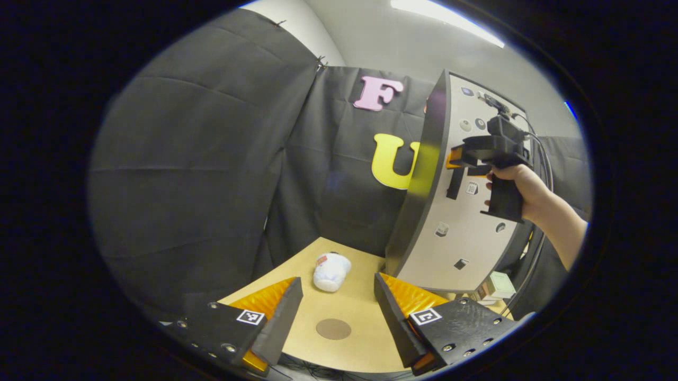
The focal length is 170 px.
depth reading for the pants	Can't see any pants.
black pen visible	No.
